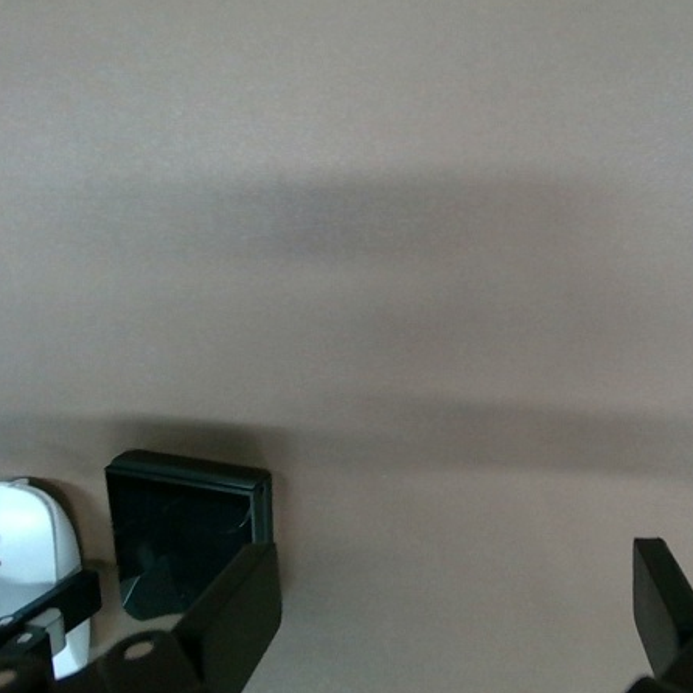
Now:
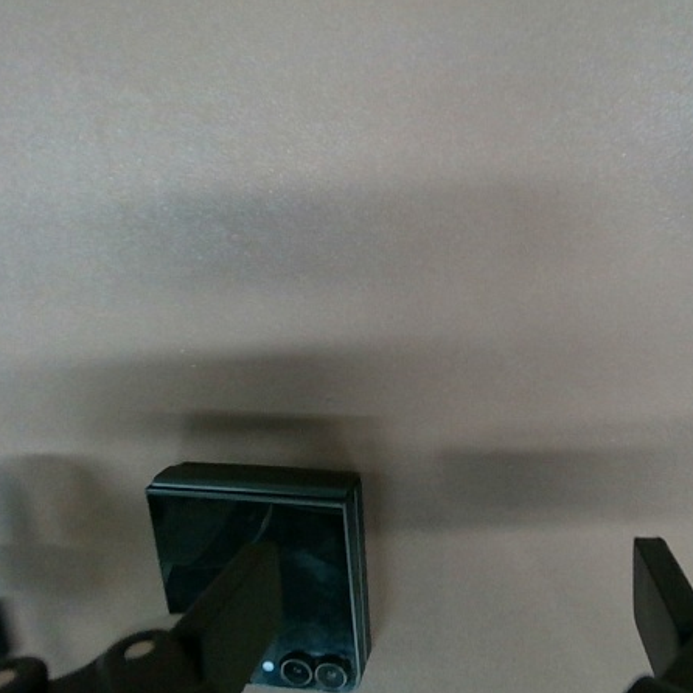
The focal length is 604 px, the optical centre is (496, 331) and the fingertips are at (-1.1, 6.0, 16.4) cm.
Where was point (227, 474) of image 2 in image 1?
[168, 462]
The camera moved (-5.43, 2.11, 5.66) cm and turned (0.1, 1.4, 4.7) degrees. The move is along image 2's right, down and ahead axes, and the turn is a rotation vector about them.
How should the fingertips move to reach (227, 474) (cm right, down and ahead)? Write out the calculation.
Match in image 1: (168, 462)
Lens distortion: small
With the camera's turn undone = (168, 462) rotated by (-0.1, -1.4, -4.7) degrees = (161, 492)
Shift in x = 161 - 227 = -66 px
Pixels from centre = 161 - 496 = -335 px
Depth = (focal length · move right - pixels from centre · move ahead) / shift = (604 · (-5.43) - (-335) · 5.66) / (-66) = (-3279.72 - (-1896.1)) / (-66) = -1383.62 / (-66) = 21.0 cm
Right of the camera = (x - centre x) · depth / focal length = (227 - 496) · 21.0 / 604 = -9.4 cm
Down from the camera = (y - centre y) · depth / focal length = (474 - 331) · 21.0 / 604 = 5.0 cm
From the fingertips = (right, down, depth) - fingertips = (-9.4, 5.0, 21.0) - (-1.1, 6.0, 16.4) = (-8.3, -1.0, 4.6) cm
Would closing now pinch that exact spot? no
